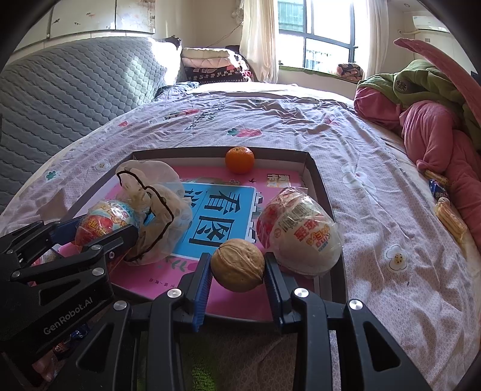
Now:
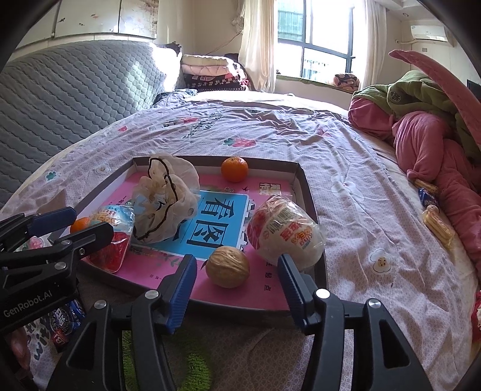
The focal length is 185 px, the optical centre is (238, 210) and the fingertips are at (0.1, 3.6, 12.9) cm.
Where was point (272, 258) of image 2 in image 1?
[283, 259]
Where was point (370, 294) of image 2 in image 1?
[386, 294]
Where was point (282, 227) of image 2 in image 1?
[297, 225]
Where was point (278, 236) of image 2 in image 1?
[291, 235]
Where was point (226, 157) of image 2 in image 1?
[230, 147]
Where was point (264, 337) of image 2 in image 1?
[276, 346]
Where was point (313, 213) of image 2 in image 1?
[327, 207]
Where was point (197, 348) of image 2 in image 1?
[202, 360]
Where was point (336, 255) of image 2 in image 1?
[352, 253]
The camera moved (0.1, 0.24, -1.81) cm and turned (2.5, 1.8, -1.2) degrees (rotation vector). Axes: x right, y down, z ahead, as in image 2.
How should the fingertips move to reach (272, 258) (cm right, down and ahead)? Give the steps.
Same point in image 1: (283, 259)
Lens distortion: too large to triangulate
Estimated depth ≈ 13.7 cm
Right of the camera ≈ 2.6 cm
Down from the camera ≈ 3.7 cm
Offset = (right, down, depth) - fingertips = (2.6, 3.7, 13.7) - (0.1, 3.6, 12.9) = (2.5, 0.1, 0.8) cm
If I closed now, would that point be between the fingertips? maybe
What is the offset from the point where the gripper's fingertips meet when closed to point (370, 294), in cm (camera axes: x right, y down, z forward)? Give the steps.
Same point in image 1: (386, 294)
Lens distortion: too large to triangulate
Estimated depth ≈ 13.7 cm
Right of the camera ≈ 13.4 cm
Down from the camera ≈ 8.5 cm
Offset = (right, down, depth) - fingertips = (13.4, 8.5, 13.7) - (0.1, 3.6, 12.9) = (13.3, 4.9, 0.8) cm
If I closed now, would that point be between the fingertips? no
